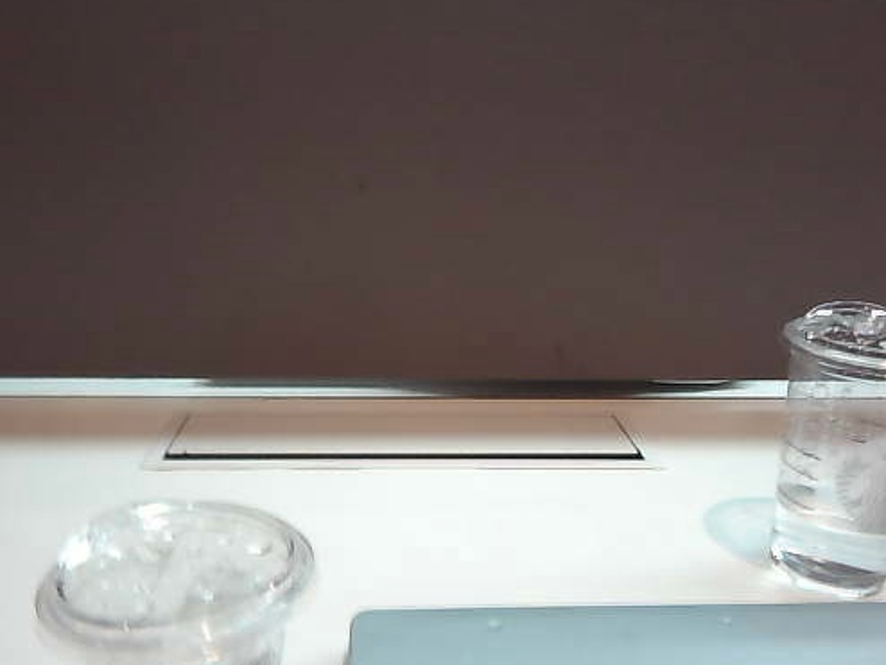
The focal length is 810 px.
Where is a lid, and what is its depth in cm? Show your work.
Position in the image: (160, 578)
Opposite edges: (45, 578), (309, 578)
Apparent size = 309 - 45 = 264 px
Physical size ≈ 8.9 cm
Distance from the camera = focal length · physical size / apparent size = 810 · 8.9 / 264 = 27.3 cm
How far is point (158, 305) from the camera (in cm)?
71.3
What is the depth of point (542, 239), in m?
0.70
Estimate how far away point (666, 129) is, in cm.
66.3
